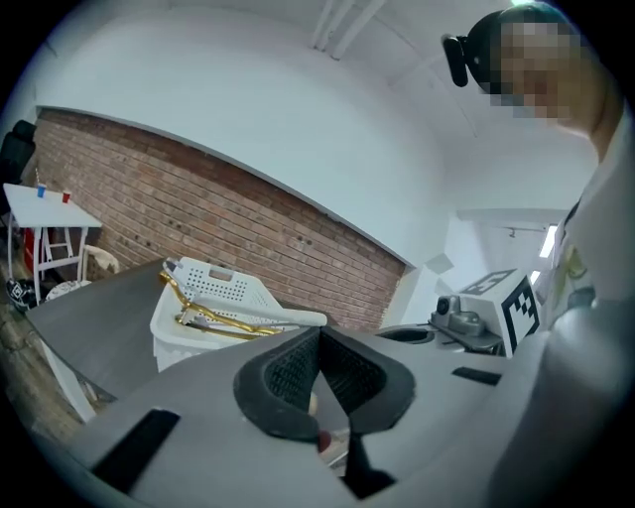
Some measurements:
deeper object, the surface at (x=449, y=261) vs the surface at (x=399, y=123): The surface at (x=449, y=261)
the surface at (x=396, y=159) depth: 103 centimetres
d(the surface at (x=295, y=267), the surface at (x=357, y=279)): 54 centimetres
